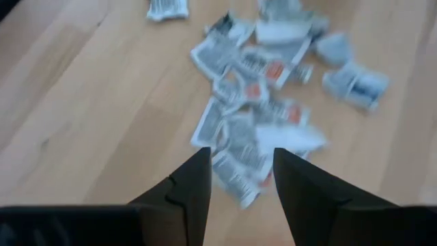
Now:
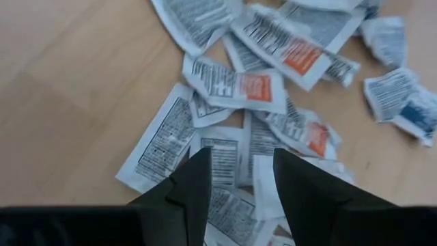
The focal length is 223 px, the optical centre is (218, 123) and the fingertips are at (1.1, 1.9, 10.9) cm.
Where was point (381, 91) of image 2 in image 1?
[334, 81]
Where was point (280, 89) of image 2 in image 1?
[265, 90]
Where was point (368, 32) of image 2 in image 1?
[319, 47]
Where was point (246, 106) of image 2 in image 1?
[248, 101]
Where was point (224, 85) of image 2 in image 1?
[235, 93]
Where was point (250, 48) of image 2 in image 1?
[245, 72]
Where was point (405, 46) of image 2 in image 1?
[348, 50]
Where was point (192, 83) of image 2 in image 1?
[218, 94]
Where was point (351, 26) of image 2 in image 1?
[304, 47]
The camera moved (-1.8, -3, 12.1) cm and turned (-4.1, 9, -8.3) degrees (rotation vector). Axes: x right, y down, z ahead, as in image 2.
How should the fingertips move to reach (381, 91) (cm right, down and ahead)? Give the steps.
Match in image 1: (334, 81)
Lens distortion: small
With the camera's turn undone = (334, 81) rotated by (4.1, -9, 8.3) degrees = (299, 82)
Disparity in x = 299 - 381 = -82 px
Pixels from centre = 299 - 218 = 81 px
Depth = (focal length * move right - pixels from centre * move ahead) / disparity = (223 * (-1.8) - 81 * 12.1) / (-82) = (-401.4 - 980.1) / (-82) = -1381.5 / (-82) = 16.8 cm
Right of the camera: about 12.5 cm
Down from the camera: about -2.4 cm
Offset = (right, down, depth) - fingertips = (12.5, -2.4, 16.8) - (1.1, 1.9, 10.9) = (11.4, -4.3, 5.9) cm
Between the fingers? no
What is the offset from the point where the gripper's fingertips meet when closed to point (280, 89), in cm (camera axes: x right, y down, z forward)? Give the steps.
Match in image 1: (265, 90)
Lens distortion: small
With the camera's turn undone = (265, 90) rotated by (4.1, -9, 8.3) degrees = (235, 79)
Disparity in x = 235 - 280 = -45 px
Pixels from centre = 235 - 218 = 17 px
Depth = (focal length * move right - pixels from centre * move ahead) / disparity = (223 * (-1.8) - 17 * 12.1) / (-45) = (-401.4 - 205.7) / (-45) = -607.1 / (-45) = 13.5 cm
Right of the camera = (x - centre x) * depth / focal length = (280 - 218) * 13.5 / 223 = 3.8 cm
Down from the camera = (y - centre y) * depth / focal length = (89 - 123) * 13.5 / 223 = -2.1 cm
Offset = (right, down, depth) - fingertips = (3.8, -2.1, 13.5) - (1.1, 1.9, 10.9) = (2.7, -4.0, 2.6) cm
Between the fingers? no
